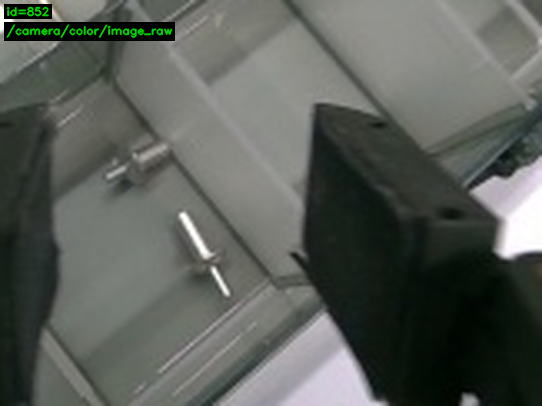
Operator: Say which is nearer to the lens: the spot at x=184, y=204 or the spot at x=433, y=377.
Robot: the spot at x=433, y=377
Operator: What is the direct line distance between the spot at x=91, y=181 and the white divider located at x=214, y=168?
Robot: 1.2 inches
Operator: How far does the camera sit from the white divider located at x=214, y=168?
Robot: 5.9 inches
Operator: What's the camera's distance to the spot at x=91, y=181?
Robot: 6.3 inches
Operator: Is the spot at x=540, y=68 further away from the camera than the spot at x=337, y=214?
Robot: yep
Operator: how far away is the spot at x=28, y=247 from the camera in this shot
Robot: 3.1 inches
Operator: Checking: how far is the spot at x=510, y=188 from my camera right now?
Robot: 7.5 inches
